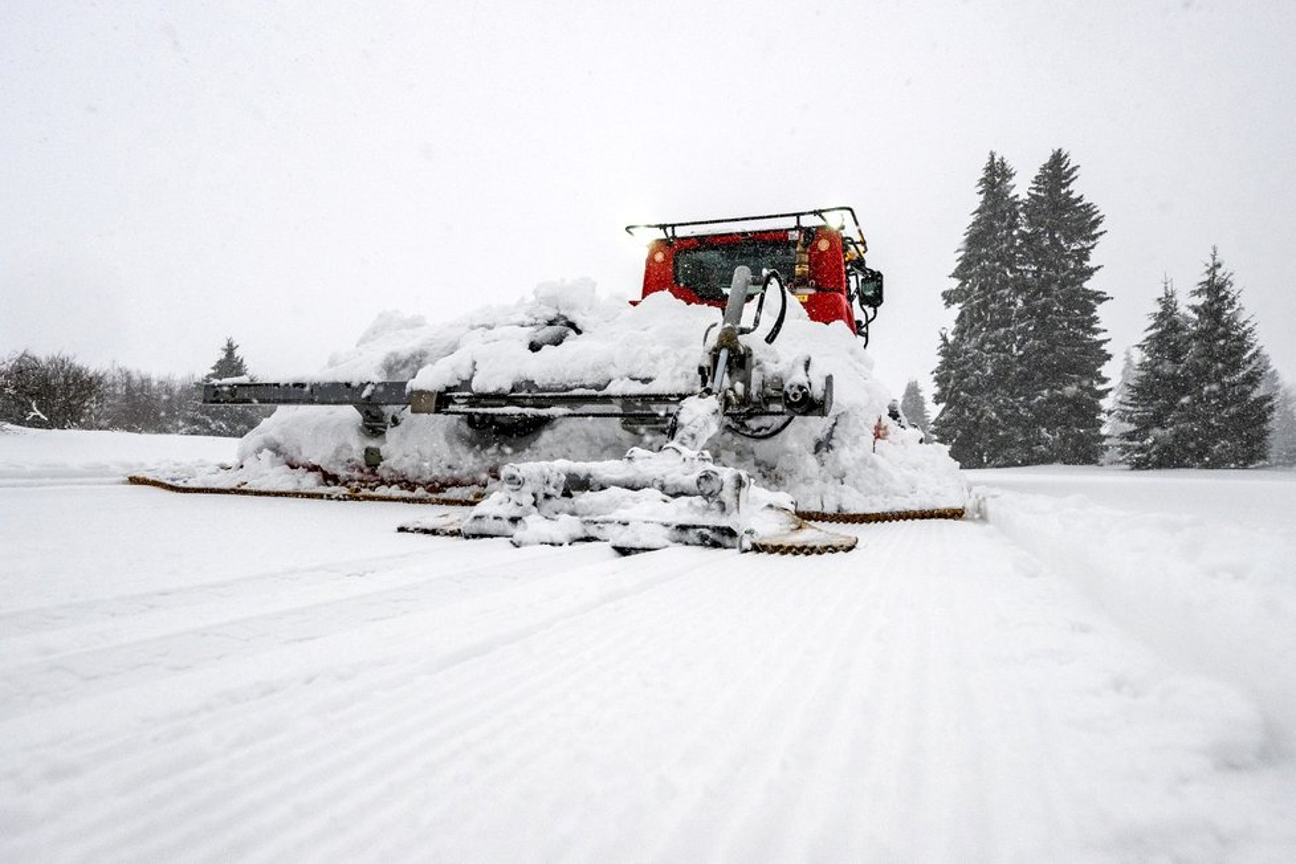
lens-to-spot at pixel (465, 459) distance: 4.35 m
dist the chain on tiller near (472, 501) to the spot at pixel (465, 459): 0.49 m
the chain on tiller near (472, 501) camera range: 3.94 m
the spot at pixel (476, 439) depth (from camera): 4.42 m
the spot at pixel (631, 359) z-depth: 4.11 m
